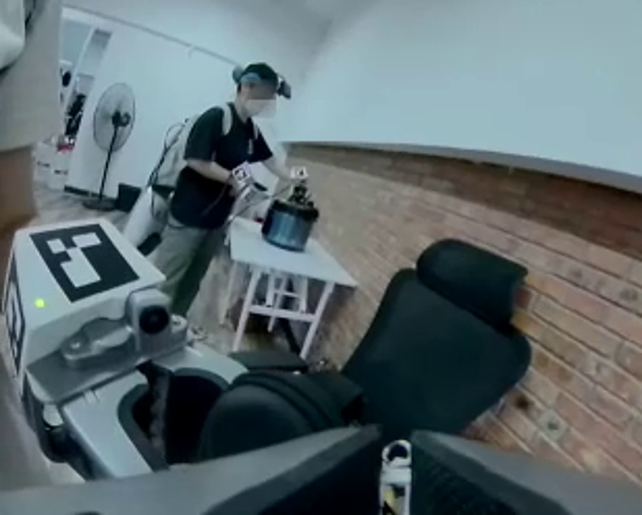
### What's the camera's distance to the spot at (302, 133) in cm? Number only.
295

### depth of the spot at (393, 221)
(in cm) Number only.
138

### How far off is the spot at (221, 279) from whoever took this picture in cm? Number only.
286

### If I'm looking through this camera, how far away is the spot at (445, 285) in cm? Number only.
81

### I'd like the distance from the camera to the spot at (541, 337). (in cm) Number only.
63

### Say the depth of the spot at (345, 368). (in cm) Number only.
97

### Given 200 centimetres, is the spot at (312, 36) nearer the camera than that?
no

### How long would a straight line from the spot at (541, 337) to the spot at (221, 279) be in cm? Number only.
265

